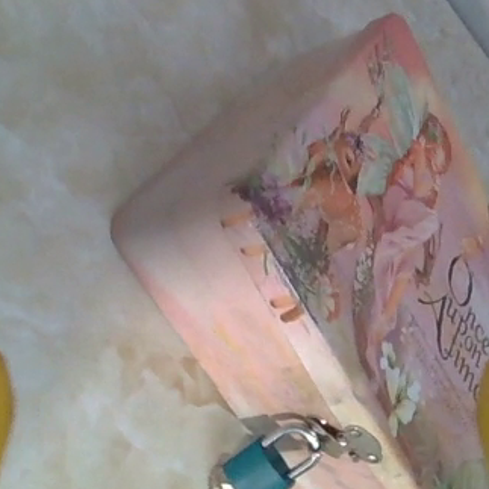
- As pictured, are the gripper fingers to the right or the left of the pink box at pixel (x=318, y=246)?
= left
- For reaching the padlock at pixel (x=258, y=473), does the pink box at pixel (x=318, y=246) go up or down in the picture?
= down
